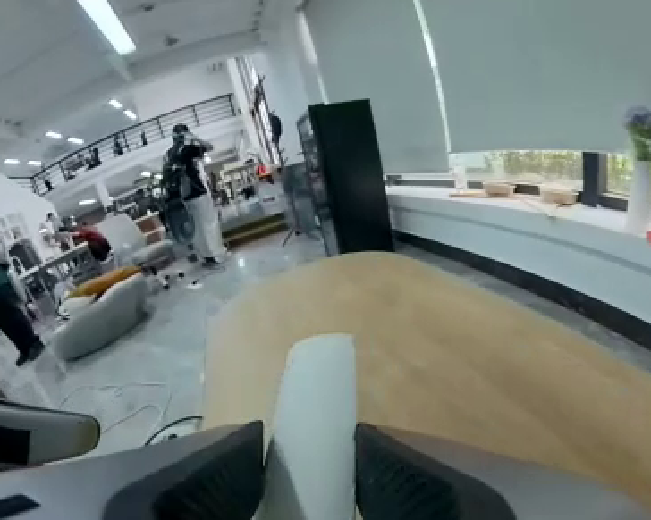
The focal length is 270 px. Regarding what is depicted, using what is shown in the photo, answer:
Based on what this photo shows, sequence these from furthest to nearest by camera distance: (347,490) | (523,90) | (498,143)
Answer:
1. (498,143)
2. (523,90)
3. (347,490)

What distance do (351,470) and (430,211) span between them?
1732mm

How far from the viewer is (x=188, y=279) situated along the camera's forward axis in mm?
2551

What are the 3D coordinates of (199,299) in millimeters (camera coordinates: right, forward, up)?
(-988, 1973, -293)

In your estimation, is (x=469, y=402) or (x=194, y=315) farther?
(x=194, y=315)

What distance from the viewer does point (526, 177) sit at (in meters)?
1.265

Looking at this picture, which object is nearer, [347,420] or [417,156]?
[347,420]

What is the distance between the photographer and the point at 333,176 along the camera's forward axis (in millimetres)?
1601

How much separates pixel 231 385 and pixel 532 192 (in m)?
1.544

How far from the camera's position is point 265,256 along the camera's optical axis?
263.1 cm

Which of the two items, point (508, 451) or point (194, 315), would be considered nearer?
point (508, 451)

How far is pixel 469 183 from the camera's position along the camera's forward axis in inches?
61.36

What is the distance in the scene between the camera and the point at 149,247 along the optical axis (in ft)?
7.874

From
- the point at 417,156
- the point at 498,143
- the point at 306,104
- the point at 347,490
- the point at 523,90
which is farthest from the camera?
the point at 306,104

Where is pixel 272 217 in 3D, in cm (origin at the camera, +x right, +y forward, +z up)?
(-73.5, 375.9, 61.1)

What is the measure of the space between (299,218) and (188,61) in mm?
2701

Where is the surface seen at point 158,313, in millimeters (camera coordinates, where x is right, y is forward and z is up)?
(-1328, 1895, -400)

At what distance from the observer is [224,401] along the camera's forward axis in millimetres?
322

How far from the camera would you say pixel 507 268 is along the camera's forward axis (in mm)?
1195

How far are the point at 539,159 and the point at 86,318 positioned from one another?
2.815 meters

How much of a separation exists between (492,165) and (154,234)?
3.120 meters

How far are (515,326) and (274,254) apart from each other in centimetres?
239.3

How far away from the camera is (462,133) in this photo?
4.650ft
